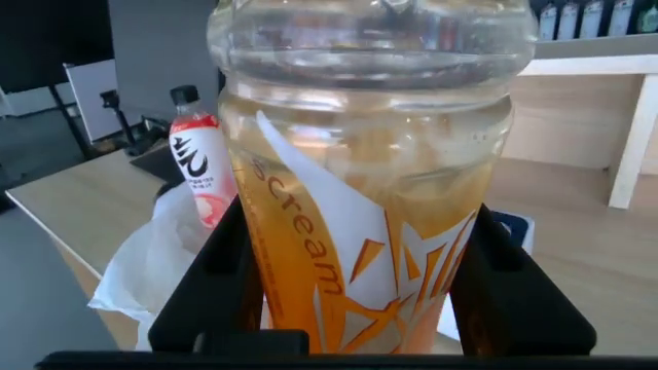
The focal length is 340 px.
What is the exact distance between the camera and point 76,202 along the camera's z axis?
1.974 ft

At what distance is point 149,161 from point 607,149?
0.777 m

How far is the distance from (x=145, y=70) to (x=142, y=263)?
0.473 meters

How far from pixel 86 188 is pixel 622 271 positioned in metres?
0.818

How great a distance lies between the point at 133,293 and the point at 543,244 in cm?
39.5

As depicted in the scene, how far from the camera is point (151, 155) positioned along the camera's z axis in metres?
0.744

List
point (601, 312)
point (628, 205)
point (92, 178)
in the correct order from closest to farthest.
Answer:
point (601, 312)
point (628, 205)
point (92, 178)

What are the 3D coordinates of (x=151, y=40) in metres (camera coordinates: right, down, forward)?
(-0.326, -0.267, 0.608)

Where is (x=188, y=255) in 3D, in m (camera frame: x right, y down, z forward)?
(-0.164, 0.080, 0.388)

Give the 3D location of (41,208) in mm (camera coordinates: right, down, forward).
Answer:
(-523, 39, 603)

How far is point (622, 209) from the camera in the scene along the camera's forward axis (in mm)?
355

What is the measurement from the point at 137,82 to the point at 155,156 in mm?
163

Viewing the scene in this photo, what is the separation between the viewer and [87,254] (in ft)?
1.452

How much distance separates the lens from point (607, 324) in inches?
9.74

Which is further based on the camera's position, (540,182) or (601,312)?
(540,182)

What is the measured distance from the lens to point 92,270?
410 mm

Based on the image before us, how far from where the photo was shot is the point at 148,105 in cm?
68.9

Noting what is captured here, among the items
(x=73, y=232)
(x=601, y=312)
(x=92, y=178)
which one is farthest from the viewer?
(x=92, y=178)

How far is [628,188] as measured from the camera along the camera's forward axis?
1.155ft

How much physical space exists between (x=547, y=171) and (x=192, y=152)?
1.442 feet

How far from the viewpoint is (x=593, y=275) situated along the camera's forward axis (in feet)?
0.937

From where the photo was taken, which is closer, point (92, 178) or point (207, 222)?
point (207, 222)
